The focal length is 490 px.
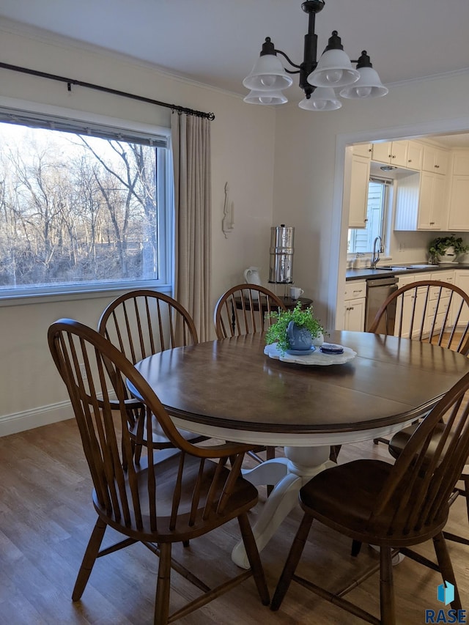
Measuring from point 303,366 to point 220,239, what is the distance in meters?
2.51

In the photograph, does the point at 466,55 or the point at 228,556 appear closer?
the point at 228,556

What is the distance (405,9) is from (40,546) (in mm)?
3173

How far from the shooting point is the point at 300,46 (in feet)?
10.6

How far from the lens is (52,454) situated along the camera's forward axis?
9.53 ft

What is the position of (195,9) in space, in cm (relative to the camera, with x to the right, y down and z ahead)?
(-21, -163, 265)

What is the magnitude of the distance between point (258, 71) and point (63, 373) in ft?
4.68

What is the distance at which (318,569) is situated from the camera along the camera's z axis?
1.95 meters

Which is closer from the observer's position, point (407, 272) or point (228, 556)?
point (228, 556)

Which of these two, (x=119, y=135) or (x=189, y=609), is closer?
(x=189, y=609)

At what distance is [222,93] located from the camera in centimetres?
418

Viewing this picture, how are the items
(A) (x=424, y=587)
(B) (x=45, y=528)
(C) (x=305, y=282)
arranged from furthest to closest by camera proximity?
(C) (x=305, y=282) → (B) (x=45, y=528) → (A) (x=424, y=587)

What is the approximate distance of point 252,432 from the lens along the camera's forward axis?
149 cm

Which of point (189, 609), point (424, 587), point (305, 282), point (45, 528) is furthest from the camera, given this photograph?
point (305, 282)

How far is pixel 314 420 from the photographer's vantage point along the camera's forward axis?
1.48 m

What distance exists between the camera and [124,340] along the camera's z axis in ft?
12.3

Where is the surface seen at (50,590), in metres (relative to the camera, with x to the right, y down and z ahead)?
(-0.68, 1.03, 1.81)

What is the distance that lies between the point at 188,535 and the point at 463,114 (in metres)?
3.52

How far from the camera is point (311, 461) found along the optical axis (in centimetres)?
212

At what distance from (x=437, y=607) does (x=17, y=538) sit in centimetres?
170

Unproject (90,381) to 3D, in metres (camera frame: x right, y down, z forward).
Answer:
(-0.43, 0.21, 1.47)

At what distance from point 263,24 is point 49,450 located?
9.23ft

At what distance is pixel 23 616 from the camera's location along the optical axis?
168 centimetres
